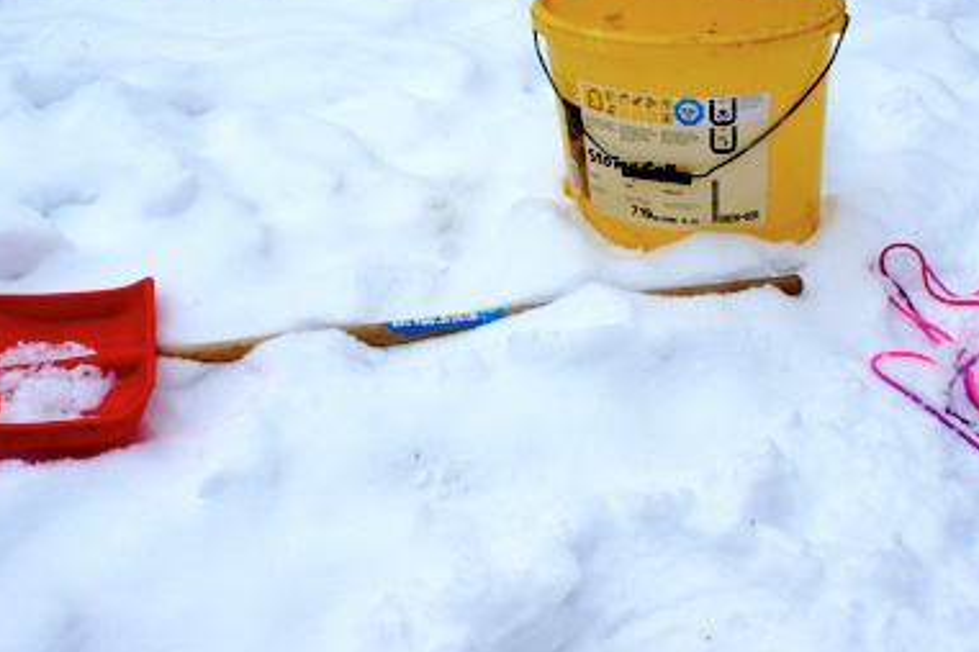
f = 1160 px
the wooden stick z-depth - 1.23 metres
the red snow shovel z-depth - 1.20 metres
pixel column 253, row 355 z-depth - 1.21 metres
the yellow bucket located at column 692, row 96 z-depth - 1.22 metres
